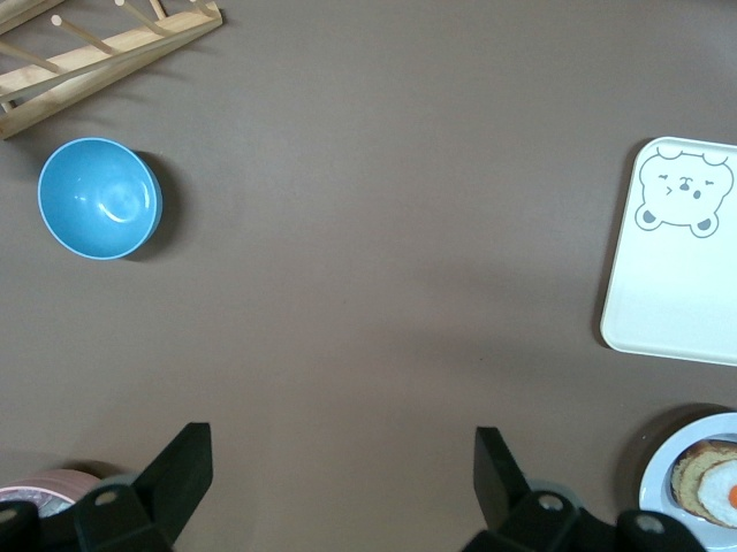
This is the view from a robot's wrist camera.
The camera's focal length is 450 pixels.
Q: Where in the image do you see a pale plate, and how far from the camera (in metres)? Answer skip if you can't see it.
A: (658, 466), 0.557 m
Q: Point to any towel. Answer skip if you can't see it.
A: skip
